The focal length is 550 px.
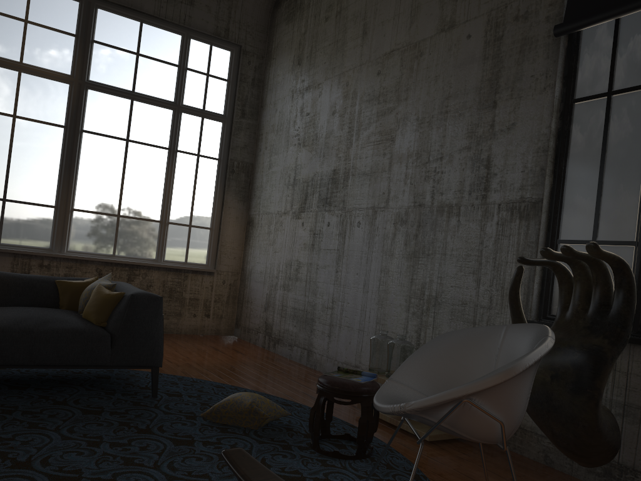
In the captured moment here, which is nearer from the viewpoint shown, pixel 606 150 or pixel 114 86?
pixel 606 150

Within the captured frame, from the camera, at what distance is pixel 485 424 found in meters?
2.43

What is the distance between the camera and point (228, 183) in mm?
8282

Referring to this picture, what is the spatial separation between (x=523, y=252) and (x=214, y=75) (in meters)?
5.69

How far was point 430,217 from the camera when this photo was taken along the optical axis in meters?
5.07

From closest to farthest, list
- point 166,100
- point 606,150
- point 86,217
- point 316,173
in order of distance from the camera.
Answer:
point 606,150 → point 316,173 → point 86,217 → point 166,100

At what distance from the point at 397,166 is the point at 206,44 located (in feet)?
13.6

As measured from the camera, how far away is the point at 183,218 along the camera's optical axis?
8.01 m

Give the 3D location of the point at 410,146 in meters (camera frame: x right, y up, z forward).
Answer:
(0.88, 1.09, 5.41)

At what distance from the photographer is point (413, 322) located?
5.12 m

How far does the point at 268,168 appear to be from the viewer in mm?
8018

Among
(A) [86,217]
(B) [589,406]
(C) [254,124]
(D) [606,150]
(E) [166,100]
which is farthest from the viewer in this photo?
(C) [254,124]

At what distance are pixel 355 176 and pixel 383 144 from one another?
525mm

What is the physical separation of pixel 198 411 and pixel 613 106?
3.69 meters

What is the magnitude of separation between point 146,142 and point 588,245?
6.26m

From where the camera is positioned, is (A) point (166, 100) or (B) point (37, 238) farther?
(A) point (166, 100)

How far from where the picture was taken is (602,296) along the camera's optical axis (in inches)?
124

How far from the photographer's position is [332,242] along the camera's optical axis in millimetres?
6414

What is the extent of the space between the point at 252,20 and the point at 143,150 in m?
2.62

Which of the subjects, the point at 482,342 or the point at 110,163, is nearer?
the point at 482,342

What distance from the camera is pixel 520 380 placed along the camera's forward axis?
2.39 m

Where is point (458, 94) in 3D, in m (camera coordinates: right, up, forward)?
(1.23, 1.45, 4.93)

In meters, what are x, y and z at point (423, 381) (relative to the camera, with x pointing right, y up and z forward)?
(0.55, -0.65, 2.95)
